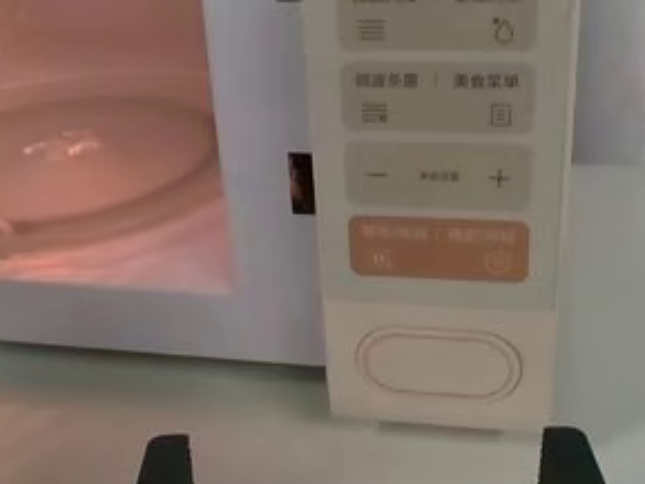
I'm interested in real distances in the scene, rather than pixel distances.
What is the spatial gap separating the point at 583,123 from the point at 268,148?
0.390 metres

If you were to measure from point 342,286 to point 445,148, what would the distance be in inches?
2.48

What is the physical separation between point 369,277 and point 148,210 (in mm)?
146

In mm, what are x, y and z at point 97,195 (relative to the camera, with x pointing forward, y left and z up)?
(424, 109, 23)

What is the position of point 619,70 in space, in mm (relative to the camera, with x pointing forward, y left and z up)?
(593, -203, 118)

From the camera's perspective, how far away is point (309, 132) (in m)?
0.282

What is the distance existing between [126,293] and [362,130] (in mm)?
132

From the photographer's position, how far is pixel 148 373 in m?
0.384

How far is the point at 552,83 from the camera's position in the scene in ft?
0.842

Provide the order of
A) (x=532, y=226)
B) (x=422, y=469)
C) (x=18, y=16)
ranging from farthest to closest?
1. (x=18, y=16)
2. (x=422, y=469)
3. (x=532, y=226)

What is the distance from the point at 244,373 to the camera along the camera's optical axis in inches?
14.94

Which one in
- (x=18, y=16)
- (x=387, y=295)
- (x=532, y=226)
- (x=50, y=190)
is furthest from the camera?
(x=18, y=16)

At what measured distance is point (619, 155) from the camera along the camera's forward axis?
2.038ft

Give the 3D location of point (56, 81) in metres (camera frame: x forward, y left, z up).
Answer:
(0.562, 0.172, 0.104)

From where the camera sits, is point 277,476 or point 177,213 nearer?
point 277,476

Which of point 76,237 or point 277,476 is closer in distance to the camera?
point 277,476

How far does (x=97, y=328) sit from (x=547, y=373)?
18.0cm

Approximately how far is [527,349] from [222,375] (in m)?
0.137

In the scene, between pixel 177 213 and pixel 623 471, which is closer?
pixel 623 471

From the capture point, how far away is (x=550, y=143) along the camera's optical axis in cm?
26.6

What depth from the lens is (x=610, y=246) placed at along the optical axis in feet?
1.503

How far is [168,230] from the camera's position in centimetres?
39.8

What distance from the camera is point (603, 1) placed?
1.878 feet
